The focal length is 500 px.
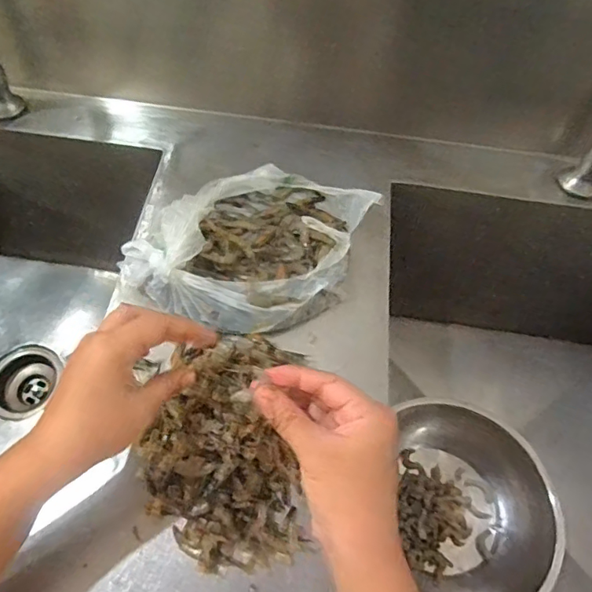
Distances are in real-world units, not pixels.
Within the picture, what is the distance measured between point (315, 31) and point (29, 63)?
0.355m

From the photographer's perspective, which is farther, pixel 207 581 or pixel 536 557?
pixel 536 557

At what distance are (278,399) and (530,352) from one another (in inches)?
24.44

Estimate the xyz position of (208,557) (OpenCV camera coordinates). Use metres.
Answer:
(-0.063, 0.182, 0.357)

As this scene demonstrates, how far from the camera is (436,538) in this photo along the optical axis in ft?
2.176

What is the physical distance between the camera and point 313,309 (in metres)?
0.461

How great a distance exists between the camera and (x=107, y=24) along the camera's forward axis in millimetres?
524

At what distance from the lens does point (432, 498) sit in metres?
0.679

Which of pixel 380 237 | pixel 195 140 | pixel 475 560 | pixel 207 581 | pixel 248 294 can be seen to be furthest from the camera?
pixel 475 560

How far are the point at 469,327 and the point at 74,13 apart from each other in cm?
69.7

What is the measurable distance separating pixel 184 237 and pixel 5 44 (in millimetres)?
366

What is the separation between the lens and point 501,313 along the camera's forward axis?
78.8 centimetres

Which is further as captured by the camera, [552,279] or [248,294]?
[552,279]

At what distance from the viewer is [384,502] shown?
278 mm

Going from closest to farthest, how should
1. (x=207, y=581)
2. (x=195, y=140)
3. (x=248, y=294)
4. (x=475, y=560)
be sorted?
(x=207, y=581) → (x=248, y=294) → (x=195, y=140) → (x=475, y=560)

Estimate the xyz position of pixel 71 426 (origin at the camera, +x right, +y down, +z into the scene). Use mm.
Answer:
(-130, 75, 283)

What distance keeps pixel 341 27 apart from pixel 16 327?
64.1cm

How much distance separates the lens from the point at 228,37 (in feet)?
1.957

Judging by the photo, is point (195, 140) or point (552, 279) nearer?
point (195, 140)

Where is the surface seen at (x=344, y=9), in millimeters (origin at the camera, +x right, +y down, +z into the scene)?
(58, -353, 603)

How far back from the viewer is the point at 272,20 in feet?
1.967

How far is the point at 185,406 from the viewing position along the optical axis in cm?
38.6

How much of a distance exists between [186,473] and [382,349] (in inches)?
7.87
